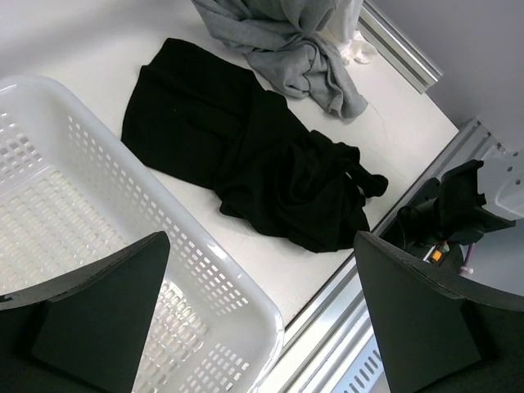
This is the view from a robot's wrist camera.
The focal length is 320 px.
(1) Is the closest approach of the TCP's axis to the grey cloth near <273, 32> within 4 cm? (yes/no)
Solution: no
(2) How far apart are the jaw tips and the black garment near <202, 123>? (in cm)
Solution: 31.2 cm
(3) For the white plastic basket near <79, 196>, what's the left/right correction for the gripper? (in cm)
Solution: left: 21.0 cm
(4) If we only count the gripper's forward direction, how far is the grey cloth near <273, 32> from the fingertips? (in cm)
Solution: 41.3 cm
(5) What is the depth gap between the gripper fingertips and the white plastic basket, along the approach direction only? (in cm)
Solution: 15.3 cm
